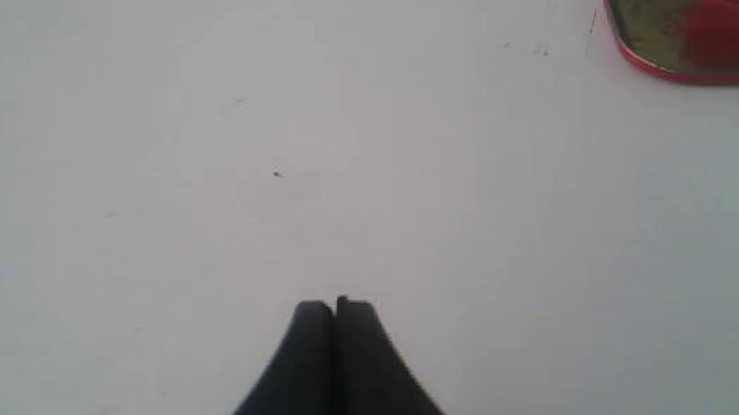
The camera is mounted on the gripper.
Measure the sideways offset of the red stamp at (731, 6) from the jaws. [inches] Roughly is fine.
Estimate: 7 inches to the right.
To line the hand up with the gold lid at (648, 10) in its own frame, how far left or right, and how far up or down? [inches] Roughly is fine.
The gripper should go 6 inches to the right and 1 inch up.
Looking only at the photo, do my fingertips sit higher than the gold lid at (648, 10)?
No.
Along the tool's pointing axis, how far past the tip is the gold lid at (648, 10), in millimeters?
Roughly 237 millimeters.
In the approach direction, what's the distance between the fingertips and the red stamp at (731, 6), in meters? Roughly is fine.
0.21 meters more.
